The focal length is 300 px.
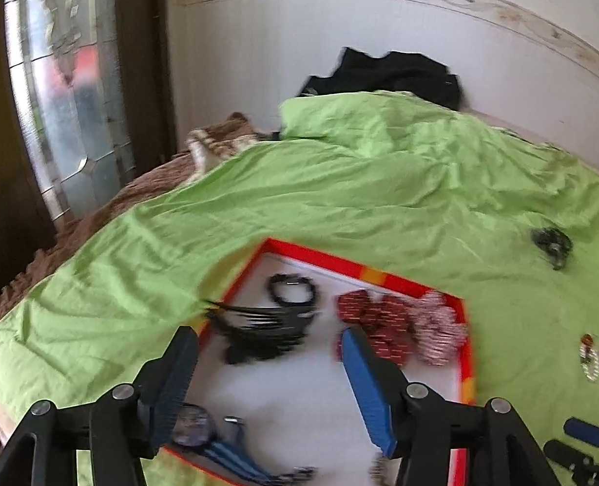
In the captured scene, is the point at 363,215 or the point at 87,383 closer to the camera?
the point at 87,383

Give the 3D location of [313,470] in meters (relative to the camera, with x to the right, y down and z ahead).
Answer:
(0.016, 0.180, 0.189)

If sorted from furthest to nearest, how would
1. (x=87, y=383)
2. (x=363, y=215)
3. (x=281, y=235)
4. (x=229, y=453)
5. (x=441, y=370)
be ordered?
1. (x=363, y=215)
2. (x=281, y=235)
3. (x=441, y=370)
4. (x=87, y=383)
5. (x=229, y=453)

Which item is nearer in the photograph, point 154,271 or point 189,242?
point 154,271

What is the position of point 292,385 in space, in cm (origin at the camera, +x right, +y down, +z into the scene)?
(-0.5, 12.8, 24.9)

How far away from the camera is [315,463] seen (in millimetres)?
194

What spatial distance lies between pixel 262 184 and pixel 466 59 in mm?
741

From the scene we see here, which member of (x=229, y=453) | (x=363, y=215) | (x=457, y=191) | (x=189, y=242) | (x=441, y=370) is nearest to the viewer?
(x=229, y=453)

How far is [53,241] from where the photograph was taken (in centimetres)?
64.9

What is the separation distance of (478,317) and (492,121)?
27.77 inches

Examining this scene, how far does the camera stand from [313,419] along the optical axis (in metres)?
0.225

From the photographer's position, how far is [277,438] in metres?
0.208

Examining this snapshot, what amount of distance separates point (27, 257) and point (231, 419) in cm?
77.9

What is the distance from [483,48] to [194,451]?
1079 millimetres

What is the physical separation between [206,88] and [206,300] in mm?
988

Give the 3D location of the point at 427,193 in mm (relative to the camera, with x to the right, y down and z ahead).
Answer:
(263, -102, 571)

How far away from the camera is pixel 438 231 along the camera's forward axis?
0.499 metres

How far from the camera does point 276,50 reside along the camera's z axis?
0.853 metres

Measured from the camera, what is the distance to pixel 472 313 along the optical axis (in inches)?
13.84

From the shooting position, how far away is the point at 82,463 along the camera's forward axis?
154 millimetres

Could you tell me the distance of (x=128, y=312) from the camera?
28.6 centimetres

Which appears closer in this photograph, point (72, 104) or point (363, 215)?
point (363, 215)

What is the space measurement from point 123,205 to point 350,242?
41.9 centimetres
